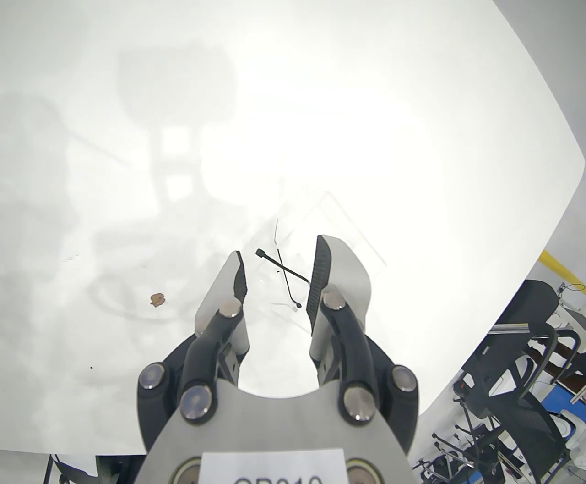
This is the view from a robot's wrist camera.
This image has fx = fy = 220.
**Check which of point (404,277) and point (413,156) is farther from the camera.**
Point (404,277) is further away.

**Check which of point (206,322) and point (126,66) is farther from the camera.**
Point (126,66) is further away.

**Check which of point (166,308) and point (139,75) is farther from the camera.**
Point (166,308) is further away.

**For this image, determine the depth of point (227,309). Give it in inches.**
3.4 inches.

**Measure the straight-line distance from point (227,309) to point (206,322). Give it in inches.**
About 0.4 inches, straight-line.

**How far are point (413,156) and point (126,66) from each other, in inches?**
About 9.4 inches, straight-line.

